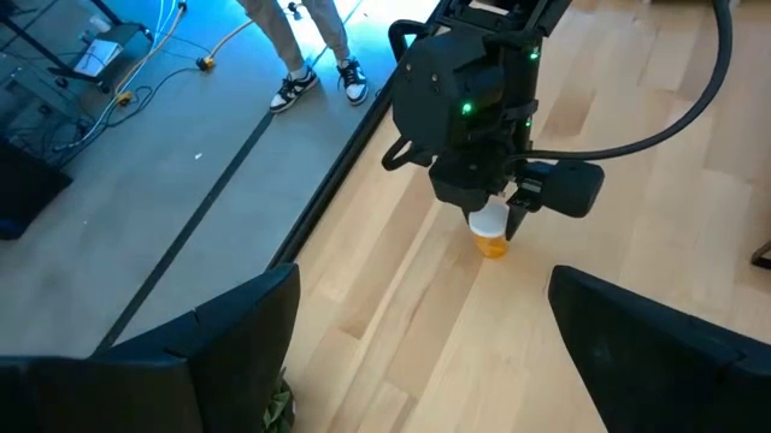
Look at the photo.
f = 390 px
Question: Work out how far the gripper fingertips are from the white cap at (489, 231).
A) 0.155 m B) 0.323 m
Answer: B

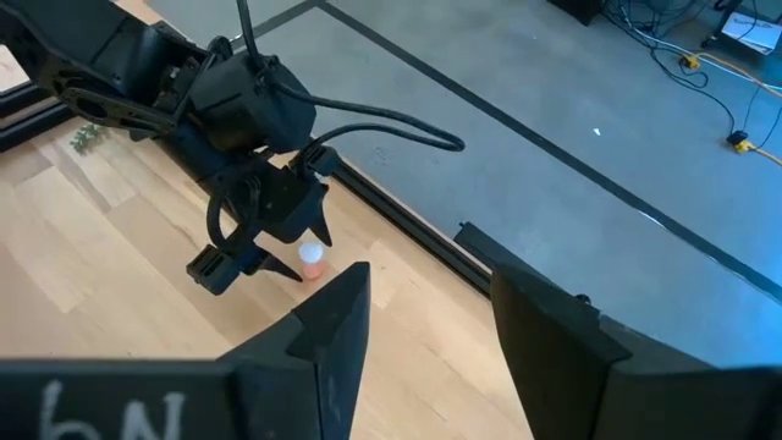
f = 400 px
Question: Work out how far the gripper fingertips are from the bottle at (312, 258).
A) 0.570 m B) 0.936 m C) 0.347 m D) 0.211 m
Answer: C

